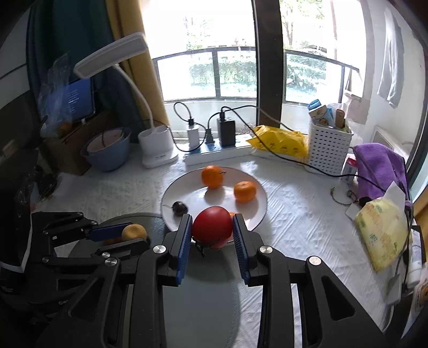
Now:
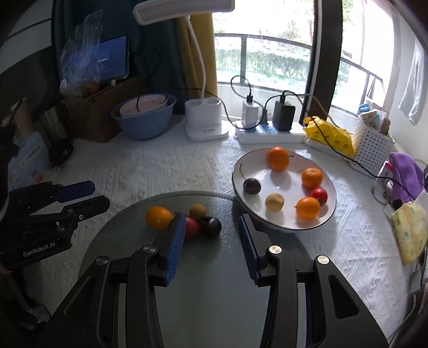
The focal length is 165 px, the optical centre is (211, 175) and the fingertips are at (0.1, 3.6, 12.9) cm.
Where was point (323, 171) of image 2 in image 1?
[259, 182]
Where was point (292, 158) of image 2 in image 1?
[225, 174]
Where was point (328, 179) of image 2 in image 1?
[262, 190]
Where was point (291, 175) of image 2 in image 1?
[226, 191]
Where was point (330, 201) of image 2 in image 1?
[260, 213]
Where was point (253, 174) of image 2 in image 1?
[188, 194]
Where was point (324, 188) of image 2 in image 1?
[257, 199]
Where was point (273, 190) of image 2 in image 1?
[205, 207]
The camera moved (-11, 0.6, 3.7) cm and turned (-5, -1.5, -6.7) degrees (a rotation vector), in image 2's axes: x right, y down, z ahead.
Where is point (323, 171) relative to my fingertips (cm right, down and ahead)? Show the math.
Same point in image 1: (259, 182)
Lens distortion: too large to triangulate
Depth by eye ≈ 24.9 cm
Right of the camera ≈ 20.4 cm
Down from the camera ≈ -0.6 cm
From the fingertips = (right, down, depth) - fingertips = (20.4, -0.6, 24.9) - (0.1, 3.6, 12.9) = (20.3, -4.2, 12.0) cm
Between the fingers? no
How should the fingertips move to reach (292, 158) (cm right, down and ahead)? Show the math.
Same point in image 1: (225, 174)
Lens distortion: too large to triangulate
Depth by eye ≈ 29.0 cm
Right of the camera ≈ 15.7 cm
Down from the camera ≈ -3.2 cm
From the fingertips = (right, down, depth) - fingertips = (15.7, -3.2, 29.0) - (0.1, 3.6, 12.9) = (15.6, -6.8, 16.1) cm
Between the fingers? no
